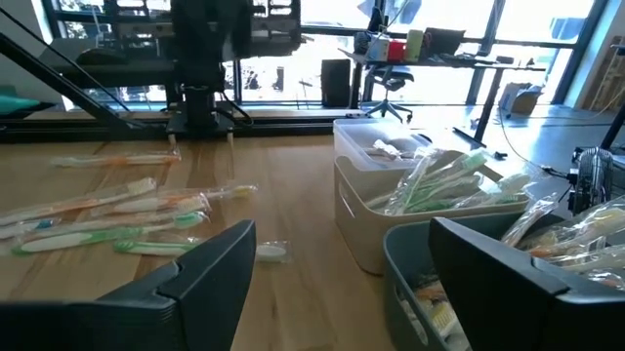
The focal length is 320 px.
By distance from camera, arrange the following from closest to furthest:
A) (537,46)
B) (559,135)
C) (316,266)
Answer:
1. (316,266)
2. (559,135)
3. (537,46)

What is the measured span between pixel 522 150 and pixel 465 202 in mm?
3149

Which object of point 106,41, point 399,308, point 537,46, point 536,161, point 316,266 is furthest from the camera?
point 537,46

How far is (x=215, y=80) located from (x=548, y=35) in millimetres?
4842

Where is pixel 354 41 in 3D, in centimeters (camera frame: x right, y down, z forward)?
(28.9, -107.8, 253.5)

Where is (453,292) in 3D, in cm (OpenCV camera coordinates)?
(3.9, 3.4, 9.1)

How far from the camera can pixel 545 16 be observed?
3816mm

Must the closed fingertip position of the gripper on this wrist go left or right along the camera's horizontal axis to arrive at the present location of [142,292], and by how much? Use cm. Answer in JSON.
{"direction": "left", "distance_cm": 4.4}

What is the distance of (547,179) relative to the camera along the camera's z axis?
240.3 cm

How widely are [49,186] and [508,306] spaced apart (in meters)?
0.552

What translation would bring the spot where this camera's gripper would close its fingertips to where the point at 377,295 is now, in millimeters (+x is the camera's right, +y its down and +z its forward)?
(46, 98, 197)

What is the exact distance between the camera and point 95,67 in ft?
2.756

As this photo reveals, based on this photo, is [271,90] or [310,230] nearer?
[310,230]

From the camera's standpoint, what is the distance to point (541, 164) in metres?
2.698

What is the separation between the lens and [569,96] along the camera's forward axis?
14.353 feet

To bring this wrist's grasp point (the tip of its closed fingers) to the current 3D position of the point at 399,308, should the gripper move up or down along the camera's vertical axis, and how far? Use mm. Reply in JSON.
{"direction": "down", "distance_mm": 79}

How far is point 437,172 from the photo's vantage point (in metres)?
0.405

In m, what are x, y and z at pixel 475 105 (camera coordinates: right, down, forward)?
(1.907, -0.856, 3.853)

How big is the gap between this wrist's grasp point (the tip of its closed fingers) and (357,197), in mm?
202

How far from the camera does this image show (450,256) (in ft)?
0.302

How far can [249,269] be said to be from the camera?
0.318ft

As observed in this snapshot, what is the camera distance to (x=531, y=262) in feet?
0.236

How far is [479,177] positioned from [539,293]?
366 mm

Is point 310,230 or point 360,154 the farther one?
point 360,154

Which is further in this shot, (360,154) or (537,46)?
(537,46)

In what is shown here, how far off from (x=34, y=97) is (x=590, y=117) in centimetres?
638.8

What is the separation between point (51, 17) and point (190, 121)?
354.5 centimetres
